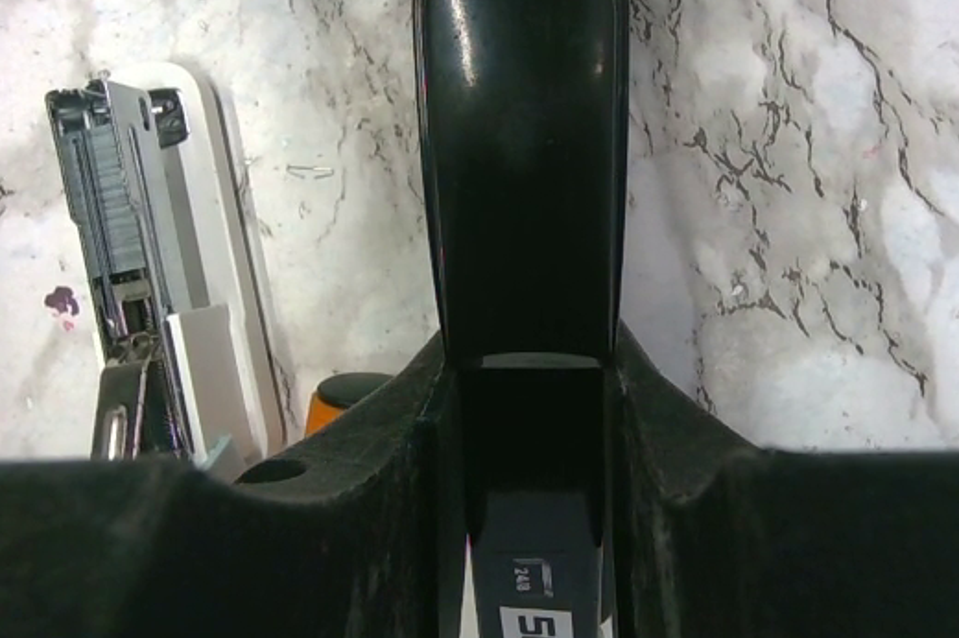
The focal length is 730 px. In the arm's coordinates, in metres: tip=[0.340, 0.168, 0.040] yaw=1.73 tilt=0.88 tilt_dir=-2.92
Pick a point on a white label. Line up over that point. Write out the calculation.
White label: pixel (537, 635)
Spot straight below the gripper: (545, 334)
Error right in the picture: about -0.001 m
Error up in the picture: about -0.056 m
Picture right, in the arm's axes = (cos(yaw), sin(yaw)) = (cos(1.73), sin(1.73)) = (-0.159, 0.987)
Picture up, in the arm's axes = (-sin(yaw), cos(yaw)) = (-0.987, -0.159)
Move = error right * picture right + error up * picture up = -0.001 * (-0.159, 0.987) + (-0.056) * (-0.987, -0.159) = (0.055, 0.008) m
Goal = tip + move = (0.340, 0.168) + (0.055, 0.008) = (0.395, 0.176) m
Length of the move = sqrt(0.055^2 + 0.008^2) = 0.056 m
Lined up before the move (within 0.02 m)? 0.056 >= 0.02, so no
